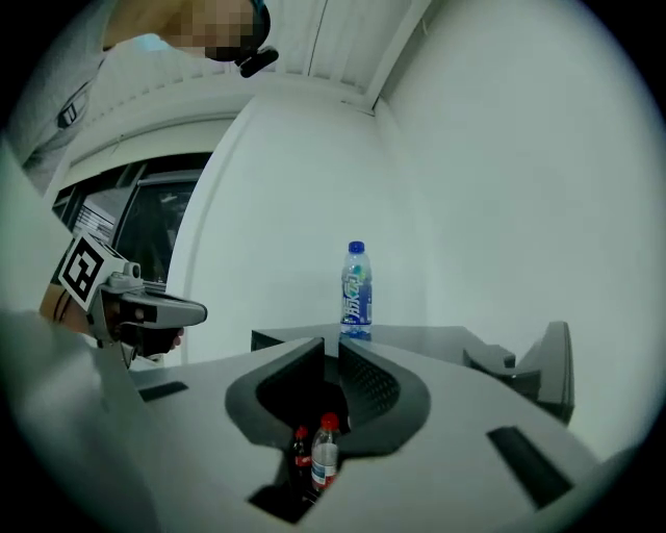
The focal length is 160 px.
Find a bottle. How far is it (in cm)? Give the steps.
Location: (357, 273)
Edge pixels: (342, 289), (370, 289)
Size in the image = 370 - 342 = 28 px
True size ≈ 6.1 cm
Depth = focal length × true size / size in the image = 160 × 6.1 / 28 = 34.9 cm
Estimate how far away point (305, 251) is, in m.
0.623
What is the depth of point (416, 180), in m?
0.674
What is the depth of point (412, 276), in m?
0.641
